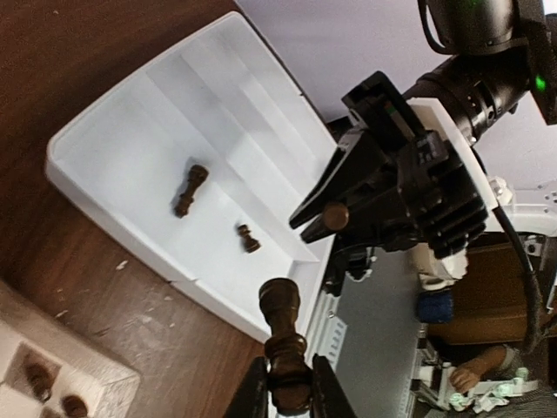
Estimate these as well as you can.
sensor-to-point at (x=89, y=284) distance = 17.3 centimeters
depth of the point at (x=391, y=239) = 34.3 centimeters
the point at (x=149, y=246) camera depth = 17.6 centimeters
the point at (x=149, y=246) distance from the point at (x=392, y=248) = 29.0 centimeters
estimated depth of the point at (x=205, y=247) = 25.3 centimeters
